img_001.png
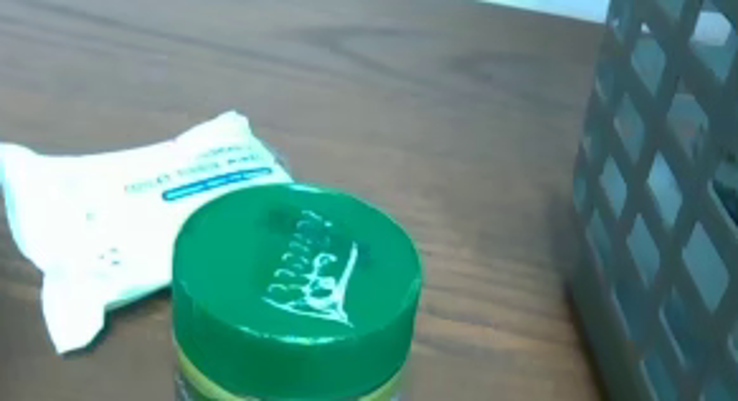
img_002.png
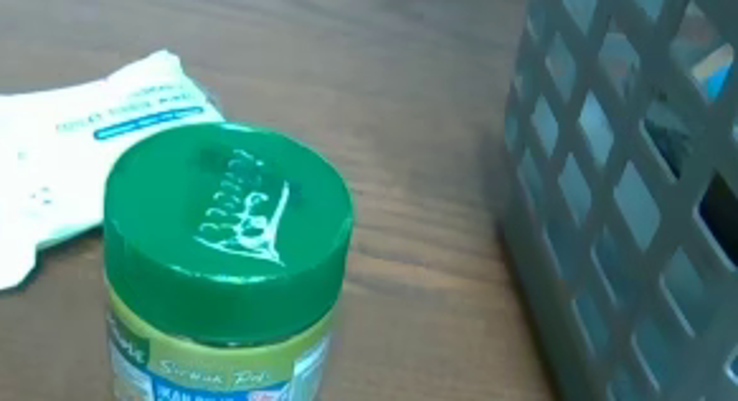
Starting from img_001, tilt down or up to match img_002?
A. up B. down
B.
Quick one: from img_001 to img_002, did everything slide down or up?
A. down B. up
B.
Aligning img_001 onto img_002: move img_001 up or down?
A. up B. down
A.
